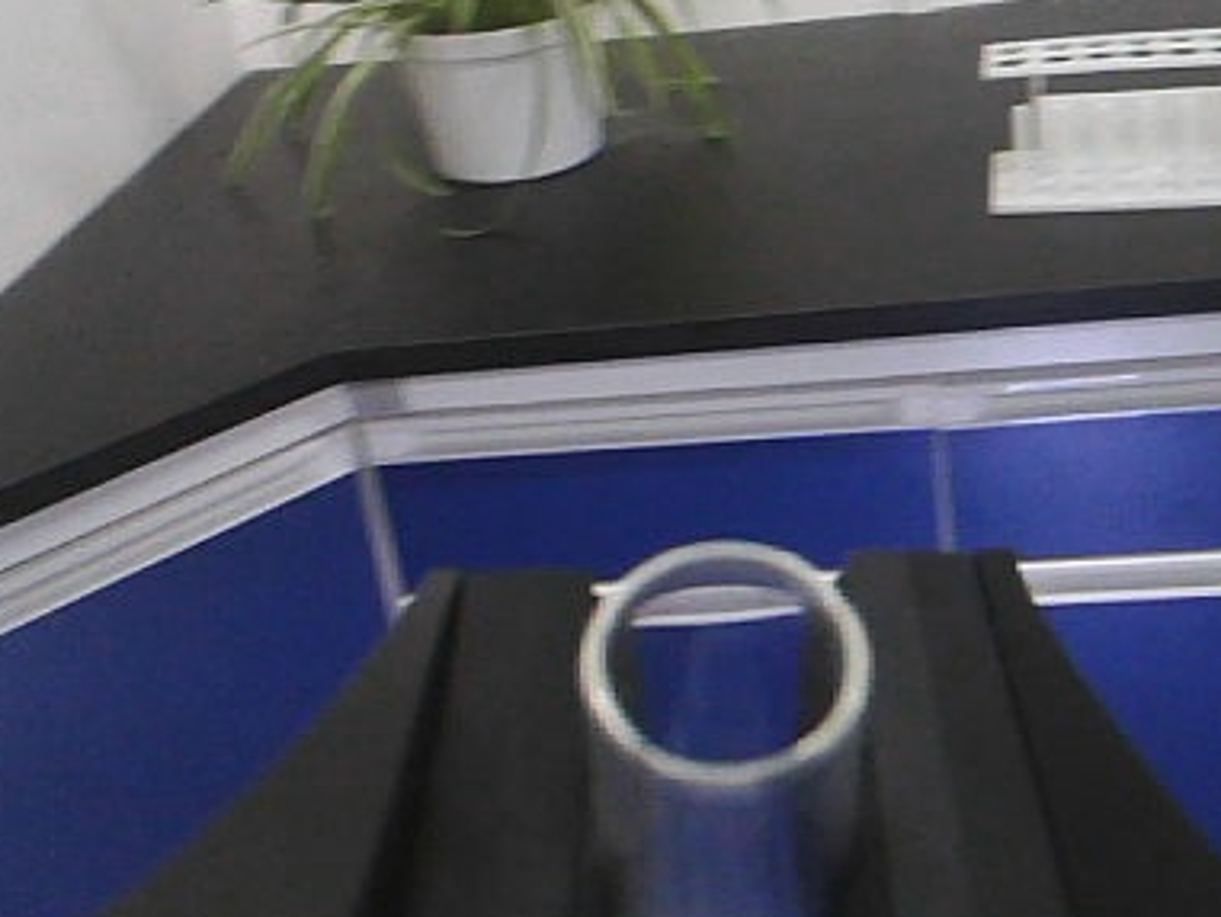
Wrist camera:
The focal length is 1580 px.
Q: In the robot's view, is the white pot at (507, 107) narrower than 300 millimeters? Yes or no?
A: yes
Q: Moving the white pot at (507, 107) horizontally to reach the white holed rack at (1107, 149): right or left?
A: right
